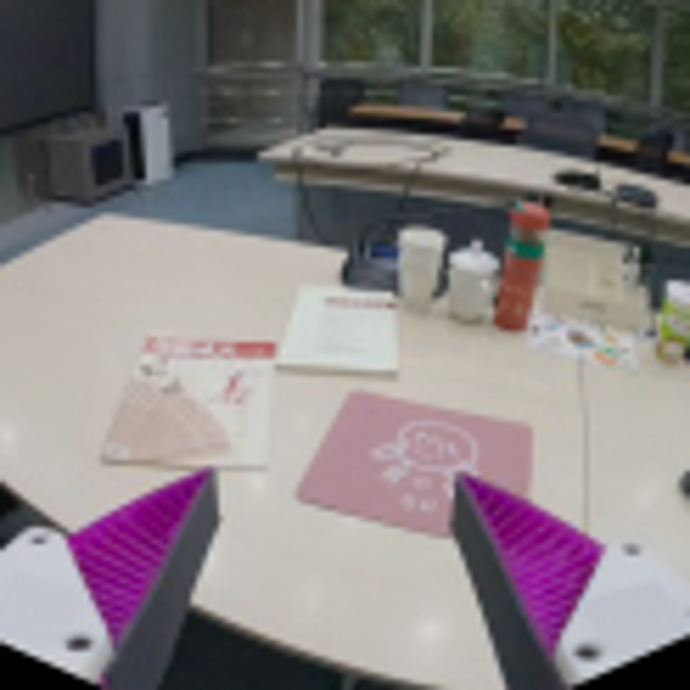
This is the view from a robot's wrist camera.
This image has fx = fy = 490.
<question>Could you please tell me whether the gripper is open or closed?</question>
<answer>The gripper is open.</answer>
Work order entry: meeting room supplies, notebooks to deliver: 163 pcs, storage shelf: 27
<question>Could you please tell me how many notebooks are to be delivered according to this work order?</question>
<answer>163 pcs</answer>
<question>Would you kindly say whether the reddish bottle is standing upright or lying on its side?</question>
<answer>The reddish bottle is standing upright.</answer>
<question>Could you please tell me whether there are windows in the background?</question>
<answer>Yes, there are.</answer>
<question>what is distance of the pale table at <47, 373> to the camera
Use millimetres.</question>
<answer>It's about 694 millimetres away.</answer>
